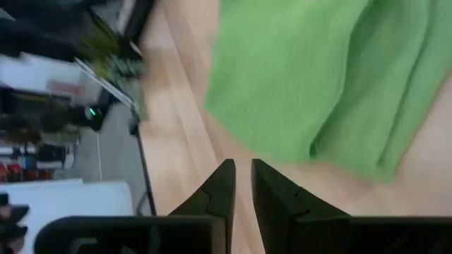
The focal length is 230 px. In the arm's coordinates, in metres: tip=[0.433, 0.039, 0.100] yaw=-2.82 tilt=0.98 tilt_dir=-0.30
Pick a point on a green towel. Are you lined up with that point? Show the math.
Green towel: at (330, 66)
Where the gripper would land if it went straight down: (341, 165)
Error right in the picture ≈ 0.000 m
Error up in the picture ≈ 0.077 m
Picture right, in the arm's axes = (cos(yaw), sin(yaw)) = (cos(-2.82), sin(-2.82)) = (-0.949, -0.316)
Picture up, in the arm's axes = (-sin(yaw), cos(yaw)) = (0.316, -0.949)
Move = error right · picture right + error up · picture up = 0.000 · (-0.949, -0.316) + 0.077 · (0.316, -0.949) = (0.024, -0.073) m
Target = tip + move = (0.433, 0.039) + (0.024, -0.073) = (0.457, -0.034) m
Length of the move = √(0.024² + (-0.073)²) = 0.077 m
Lined up (within 0.02 m)? 0.077 ≥ 0.02, so no
